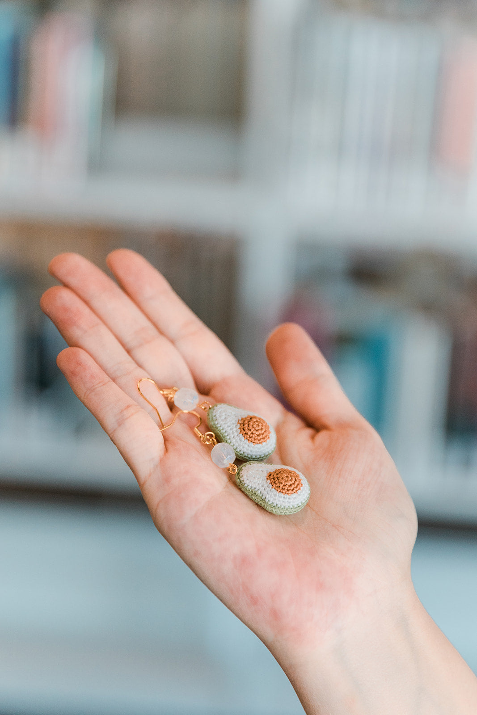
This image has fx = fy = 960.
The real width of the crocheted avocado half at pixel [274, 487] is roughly 0.6 inches.
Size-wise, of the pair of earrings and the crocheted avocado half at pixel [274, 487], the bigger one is the pair of earrings.
